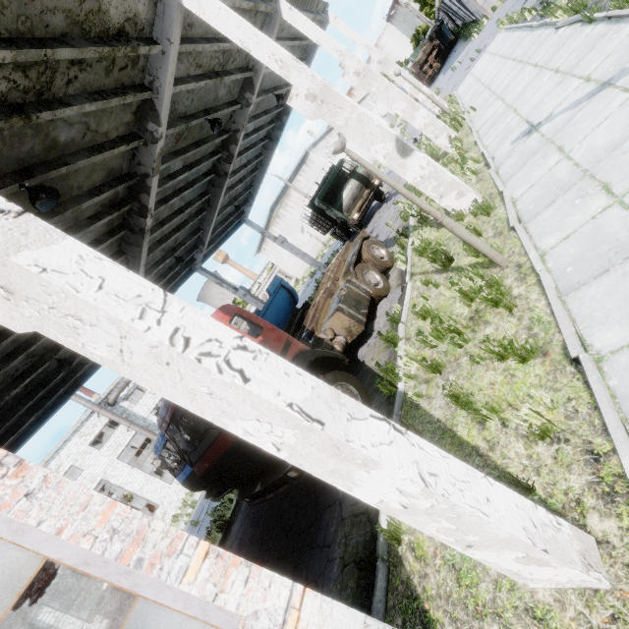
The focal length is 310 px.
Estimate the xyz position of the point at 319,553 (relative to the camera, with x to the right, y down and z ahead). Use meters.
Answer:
(0.09, 4.07, 5.35)

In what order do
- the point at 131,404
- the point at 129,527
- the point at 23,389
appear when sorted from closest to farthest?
the point at 129,527
the point at 23,389
the point at 131,404

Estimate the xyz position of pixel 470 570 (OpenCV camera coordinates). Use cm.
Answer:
(149, 245, 301)

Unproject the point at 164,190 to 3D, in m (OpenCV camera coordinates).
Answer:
(-5.74, -4.77, 12.05)

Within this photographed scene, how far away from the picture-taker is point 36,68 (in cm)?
516

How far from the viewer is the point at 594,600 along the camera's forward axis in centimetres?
217

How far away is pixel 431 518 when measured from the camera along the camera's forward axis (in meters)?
2.17

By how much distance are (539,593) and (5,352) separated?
12.1 metres

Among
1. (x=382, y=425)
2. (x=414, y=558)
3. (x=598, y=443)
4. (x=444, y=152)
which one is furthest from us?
(x=444, y=152)

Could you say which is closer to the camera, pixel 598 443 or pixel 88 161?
pixel 598 443

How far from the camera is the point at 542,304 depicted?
400 centimetres

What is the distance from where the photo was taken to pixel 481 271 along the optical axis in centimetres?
564

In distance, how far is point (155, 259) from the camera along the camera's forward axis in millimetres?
14469

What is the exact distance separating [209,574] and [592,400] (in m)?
3.55

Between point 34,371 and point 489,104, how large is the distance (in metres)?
17.3

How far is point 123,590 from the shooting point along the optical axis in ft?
30.3

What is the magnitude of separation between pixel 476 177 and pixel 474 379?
20.8 feet

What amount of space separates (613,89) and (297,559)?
9738 millimetres

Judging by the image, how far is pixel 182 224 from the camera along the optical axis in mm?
14945

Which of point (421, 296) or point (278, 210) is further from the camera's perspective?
point (278, 210)

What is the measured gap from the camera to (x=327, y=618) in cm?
253

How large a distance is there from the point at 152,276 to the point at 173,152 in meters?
6.37

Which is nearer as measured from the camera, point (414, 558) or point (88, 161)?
point (414, 558)
